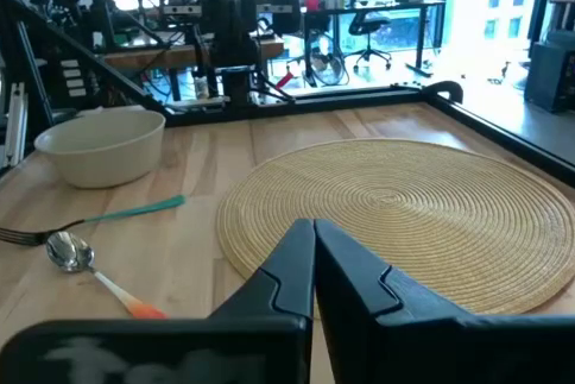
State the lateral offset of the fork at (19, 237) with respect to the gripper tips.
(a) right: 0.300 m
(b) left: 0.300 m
(b)
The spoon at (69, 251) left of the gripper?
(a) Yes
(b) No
(a)
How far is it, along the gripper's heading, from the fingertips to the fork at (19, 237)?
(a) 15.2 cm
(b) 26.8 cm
(b)
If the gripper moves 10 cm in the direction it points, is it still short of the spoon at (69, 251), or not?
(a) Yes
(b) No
(a)
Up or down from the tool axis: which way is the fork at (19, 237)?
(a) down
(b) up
(a)
